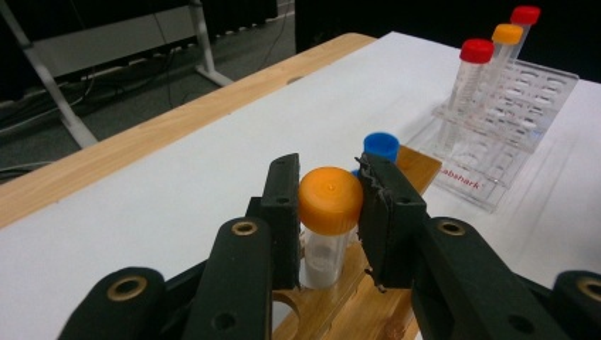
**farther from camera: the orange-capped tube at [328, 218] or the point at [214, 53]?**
the point at [214, 53]

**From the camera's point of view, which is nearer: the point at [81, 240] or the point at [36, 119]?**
the point at [81, 240]

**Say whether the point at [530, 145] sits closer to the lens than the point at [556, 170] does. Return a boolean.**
true

